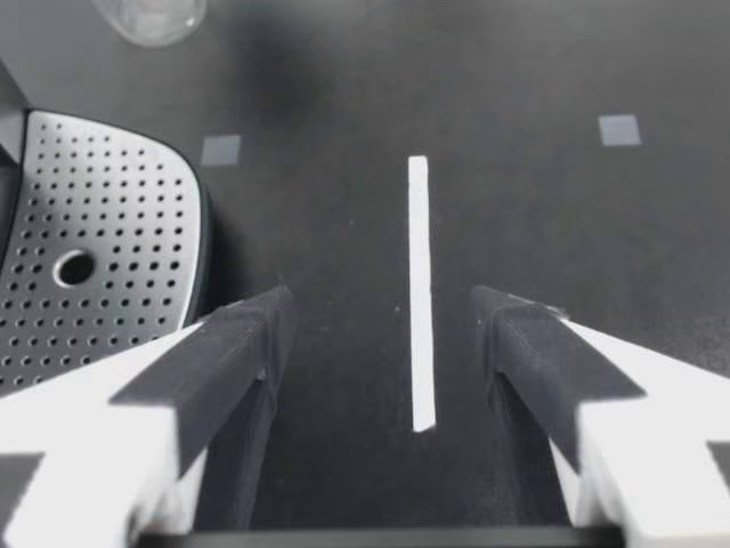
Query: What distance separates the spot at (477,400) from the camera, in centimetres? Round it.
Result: 31 cm
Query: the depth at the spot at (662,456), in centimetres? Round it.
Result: 6 cm
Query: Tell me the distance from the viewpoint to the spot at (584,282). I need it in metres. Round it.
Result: 0.33 m
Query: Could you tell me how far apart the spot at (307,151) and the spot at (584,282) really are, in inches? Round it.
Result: 6 in
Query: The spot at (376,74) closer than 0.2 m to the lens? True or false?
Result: false
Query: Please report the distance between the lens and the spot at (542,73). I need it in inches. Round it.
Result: 15 in
